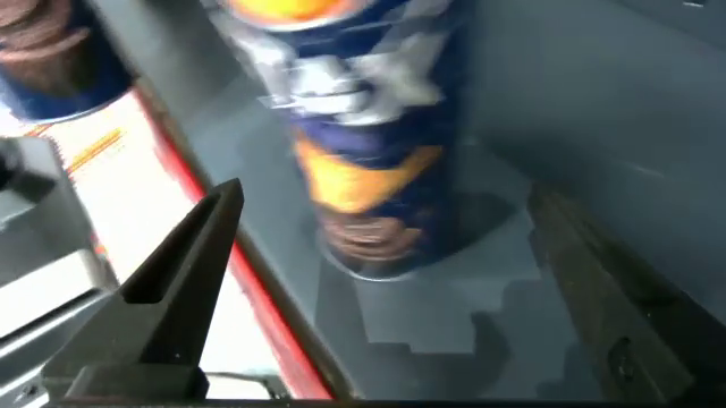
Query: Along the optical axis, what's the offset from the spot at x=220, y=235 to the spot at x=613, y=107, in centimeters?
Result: How much farther the spot at x=613, y=107 is than the spot at x=220, y=235 from the camera: 11.2 cm.
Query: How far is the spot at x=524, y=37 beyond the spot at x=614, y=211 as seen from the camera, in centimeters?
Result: The range offset of the spot at x=524, y=37 beyond the spot at x=614, y=211 is 6.2 cm.
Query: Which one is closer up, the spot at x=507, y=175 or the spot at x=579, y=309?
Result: Comparing the spot at x=507, y=175 with the spot at x=579, y=309, the nearer to the camera is the spot at x=579, y=309.
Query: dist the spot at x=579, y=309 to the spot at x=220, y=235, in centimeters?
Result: The spot at x=579, y=309 and the spot at x=220, y=235 sit about 9.6 cm from each other.
